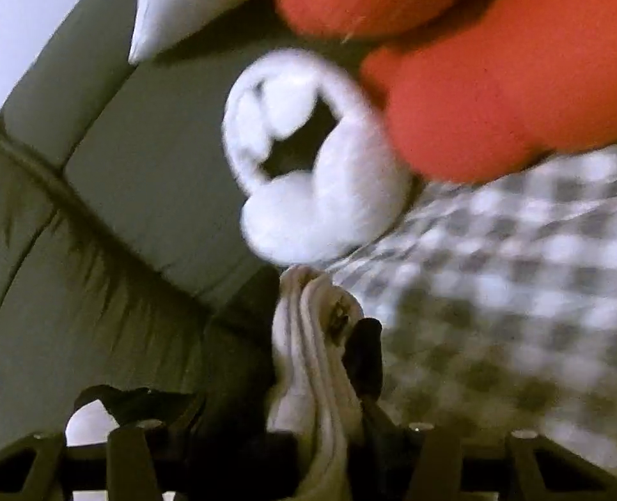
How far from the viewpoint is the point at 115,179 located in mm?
465

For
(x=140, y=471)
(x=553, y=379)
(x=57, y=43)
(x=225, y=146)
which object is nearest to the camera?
(x=140, y=471)

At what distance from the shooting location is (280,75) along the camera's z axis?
338 mm

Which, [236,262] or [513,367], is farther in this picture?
[236,262]

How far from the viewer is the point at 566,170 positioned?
0.764ft

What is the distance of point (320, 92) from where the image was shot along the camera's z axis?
33.2 centimetres

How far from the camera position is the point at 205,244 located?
1.526 ft

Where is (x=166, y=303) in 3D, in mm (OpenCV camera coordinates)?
(-143, 53, 463)

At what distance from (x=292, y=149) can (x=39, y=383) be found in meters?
0.331

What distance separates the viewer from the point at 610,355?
168mm

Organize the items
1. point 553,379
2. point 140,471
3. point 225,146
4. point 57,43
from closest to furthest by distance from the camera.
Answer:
point 140,471, point 553,379, point 225,146, point 57,43

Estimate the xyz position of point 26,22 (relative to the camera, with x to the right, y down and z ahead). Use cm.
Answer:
(-42.9, -36.8, 58.7)

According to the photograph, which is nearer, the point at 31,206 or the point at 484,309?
the point at 484,309

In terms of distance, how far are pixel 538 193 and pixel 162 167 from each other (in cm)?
35.3

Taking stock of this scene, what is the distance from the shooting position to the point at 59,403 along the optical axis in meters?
0.396

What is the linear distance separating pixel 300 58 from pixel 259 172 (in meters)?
0.125

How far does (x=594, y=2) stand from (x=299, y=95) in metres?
0.214

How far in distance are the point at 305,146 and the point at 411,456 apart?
36.2cm

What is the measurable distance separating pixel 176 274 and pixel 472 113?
334 mm

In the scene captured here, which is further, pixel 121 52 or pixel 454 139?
pixel 121 52

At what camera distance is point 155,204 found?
46.2 cm

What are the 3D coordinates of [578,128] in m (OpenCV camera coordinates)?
(0.139, -0.065, 0.212)

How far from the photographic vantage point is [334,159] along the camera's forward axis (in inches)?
12.64
